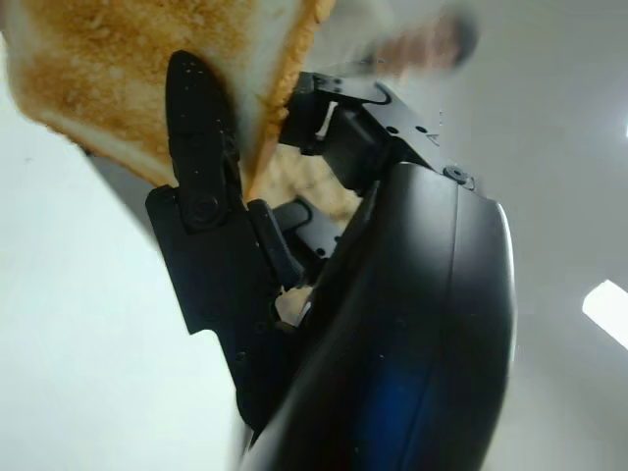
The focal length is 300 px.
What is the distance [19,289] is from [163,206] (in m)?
0.368

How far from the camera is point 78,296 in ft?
1.222

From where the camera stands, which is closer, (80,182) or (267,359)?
(267,359)

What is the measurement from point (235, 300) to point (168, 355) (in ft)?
1.596

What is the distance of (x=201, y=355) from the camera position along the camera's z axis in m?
0.551

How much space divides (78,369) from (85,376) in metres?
0.013

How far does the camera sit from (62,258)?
373 millimetres

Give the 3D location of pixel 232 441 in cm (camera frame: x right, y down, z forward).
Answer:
(-13.5, 38.3, 53.9)

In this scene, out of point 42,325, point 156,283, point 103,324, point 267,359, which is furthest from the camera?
point 156,283

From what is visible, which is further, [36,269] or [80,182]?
[80,182]

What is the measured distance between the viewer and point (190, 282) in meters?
0.074

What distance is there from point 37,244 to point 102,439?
9.40 inches

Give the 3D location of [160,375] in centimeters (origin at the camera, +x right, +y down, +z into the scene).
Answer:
(-21.8, 21.6, 44.3)

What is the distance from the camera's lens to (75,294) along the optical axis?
1.217ft

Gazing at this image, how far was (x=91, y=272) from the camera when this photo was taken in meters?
0.406

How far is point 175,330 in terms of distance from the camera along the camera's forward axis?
20.07 inches

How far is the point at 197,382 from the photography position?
51.3 cm

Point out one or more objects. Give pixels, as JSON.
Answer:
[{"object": "toast", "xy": [148, 79]}]
